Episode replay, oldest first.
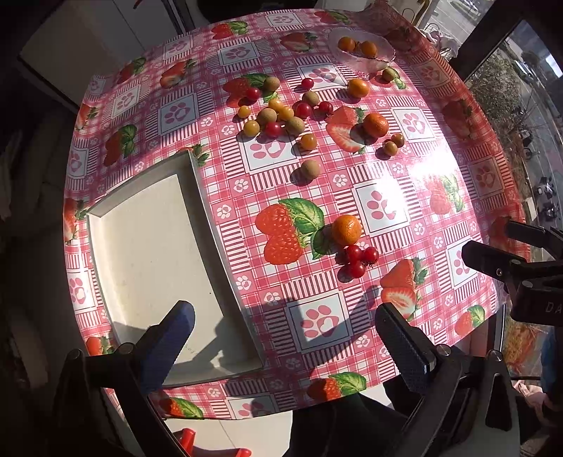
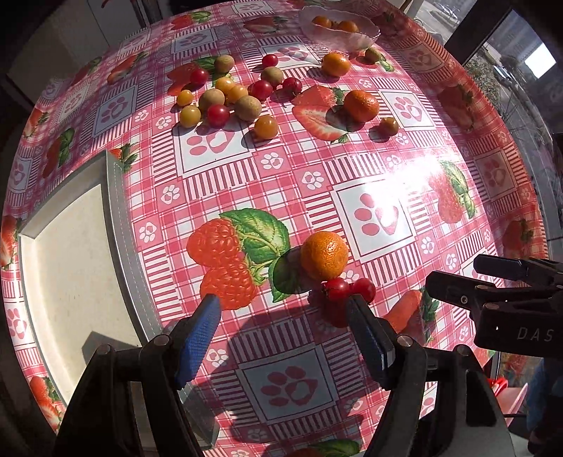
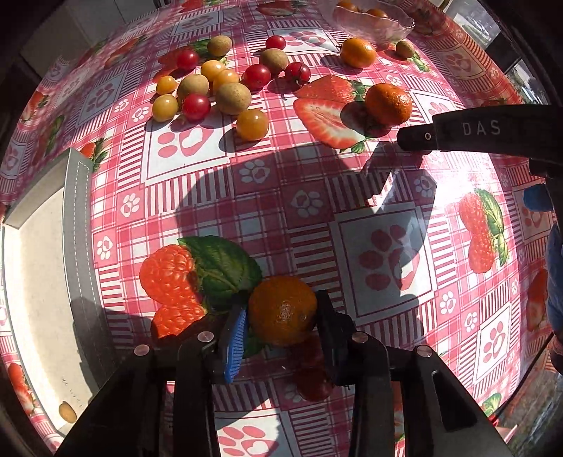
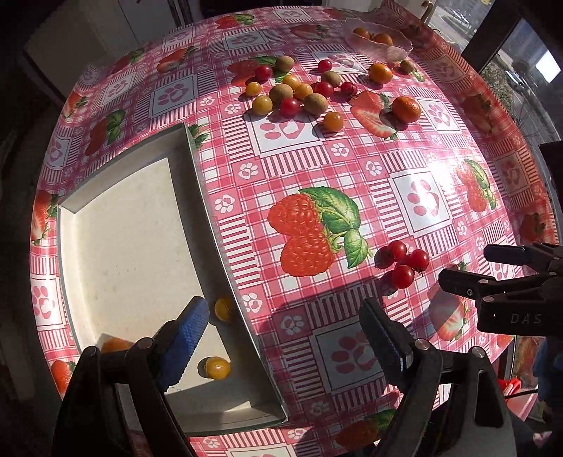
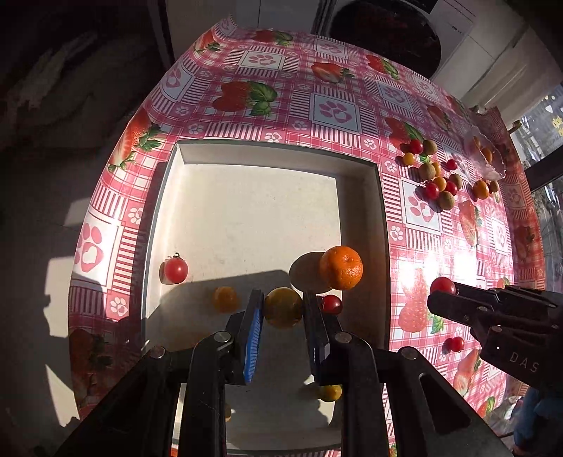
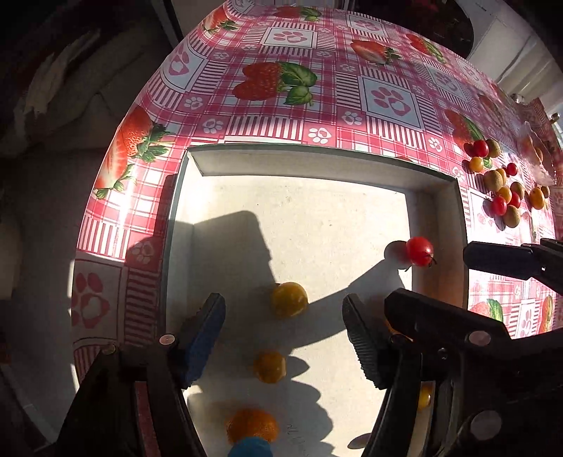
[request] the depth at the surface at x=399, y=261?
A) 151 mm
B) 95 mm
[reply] A)
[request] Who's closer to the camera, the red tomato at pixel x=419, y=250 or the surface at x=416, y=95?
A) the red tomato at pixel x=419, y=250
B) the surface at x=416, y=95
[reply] A)
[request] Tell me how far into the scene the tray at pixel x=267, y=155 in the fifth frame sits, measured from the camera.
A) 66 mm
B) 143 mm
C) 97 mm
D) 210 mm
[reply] D)
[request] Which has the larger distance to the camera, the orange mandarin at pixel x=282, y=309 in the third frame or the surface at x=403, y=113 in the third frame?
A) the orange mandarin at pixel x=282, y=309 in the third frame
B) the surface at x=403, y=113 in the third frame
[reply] B)
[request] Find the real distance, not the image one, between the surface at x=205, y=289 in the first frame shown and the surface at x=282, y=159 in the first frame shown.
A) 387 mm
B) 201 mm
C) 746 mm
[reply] B)
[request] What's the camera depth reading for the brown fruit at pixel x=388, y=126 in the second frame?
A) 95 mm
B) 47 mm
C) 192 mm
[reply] C)
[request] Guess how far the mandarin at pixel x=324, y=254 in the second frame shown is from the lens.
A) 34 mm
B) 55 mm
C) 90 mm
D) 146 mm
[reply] D)
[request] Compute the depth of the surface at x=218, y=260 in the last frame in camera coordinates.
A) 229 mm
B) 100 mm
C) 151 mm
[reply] C)
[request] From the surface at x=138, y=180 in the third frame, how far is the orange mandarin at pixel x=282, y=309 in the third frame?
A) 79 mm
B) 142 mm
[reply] B)
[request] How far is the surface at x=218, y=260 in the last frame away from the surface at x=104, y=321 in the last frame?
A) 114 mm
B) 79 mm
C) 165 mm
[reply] A)
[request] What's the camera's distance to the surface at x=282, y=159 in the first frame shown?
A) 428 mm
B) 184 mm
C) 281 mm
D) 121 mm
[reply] C)
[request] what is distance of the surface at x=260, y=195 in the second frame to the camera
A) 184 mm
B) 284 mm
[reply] A)
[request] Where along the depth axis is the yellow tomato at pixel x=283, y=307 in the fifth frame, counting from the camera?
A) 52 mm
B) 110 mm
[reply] B)
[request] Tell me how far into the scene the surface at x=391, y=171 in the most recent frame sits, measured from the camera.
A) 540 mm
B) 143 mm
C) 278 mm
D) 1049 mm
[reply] B)
